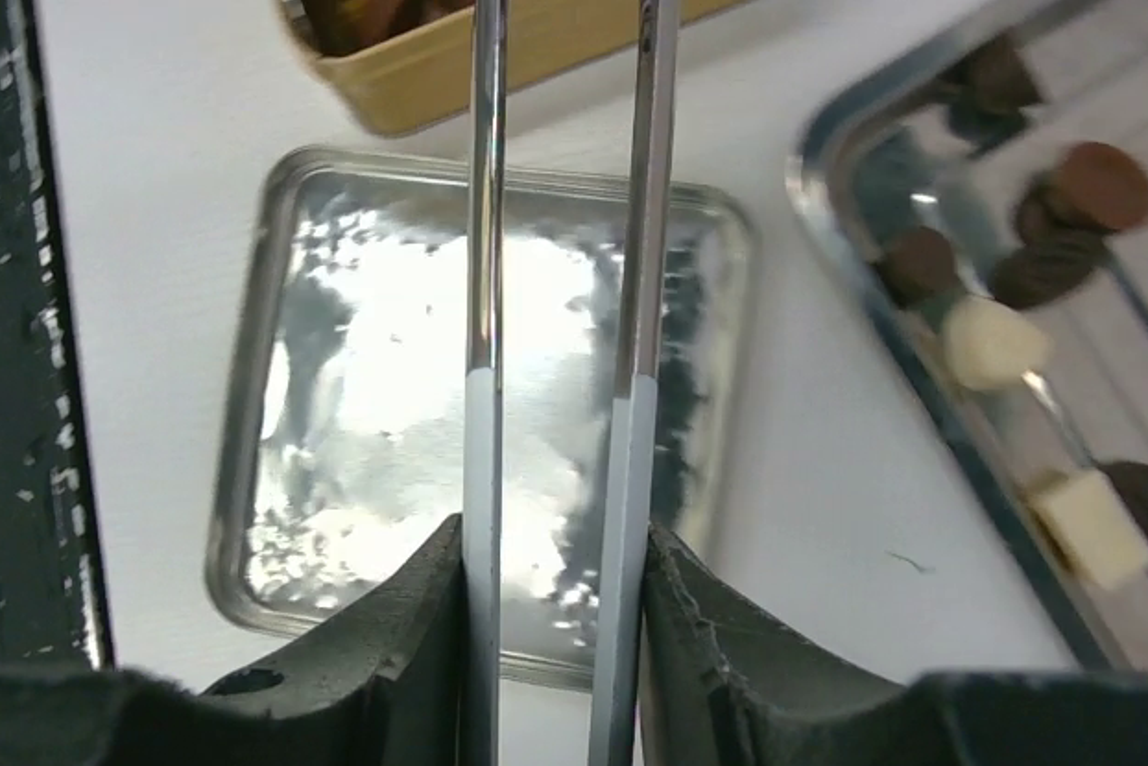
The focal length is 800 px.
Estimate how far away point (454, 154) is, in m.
0.304
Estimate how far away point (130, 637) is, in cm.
31.3
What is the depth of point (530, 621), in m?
0.295
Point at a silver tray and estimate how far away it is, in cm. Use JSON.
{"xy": [340, 462], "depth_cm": 30.4}
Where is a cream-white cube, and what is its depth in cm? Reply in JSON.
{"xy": [1080, 508], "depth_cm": 26.6}
